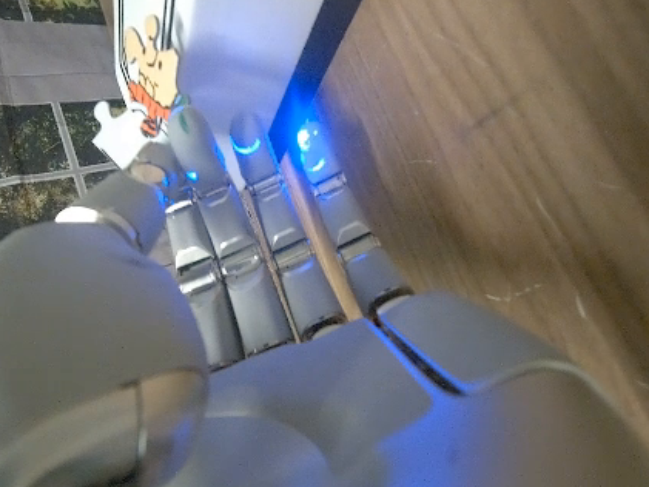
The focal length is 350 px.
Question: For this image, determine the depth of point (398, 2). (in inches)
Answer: approximately 6.0 in

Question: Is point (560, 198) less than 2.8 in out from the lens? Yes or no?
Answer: no

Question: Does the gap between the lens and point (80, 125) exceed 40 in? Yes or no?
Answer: no

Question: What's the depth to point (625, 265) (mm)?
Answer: approximately 117 mm

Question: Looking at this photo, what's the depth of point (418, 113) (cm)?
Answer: approximately 15.5 cm

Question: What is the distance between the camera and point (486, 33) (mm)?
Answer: approximately 131 mm

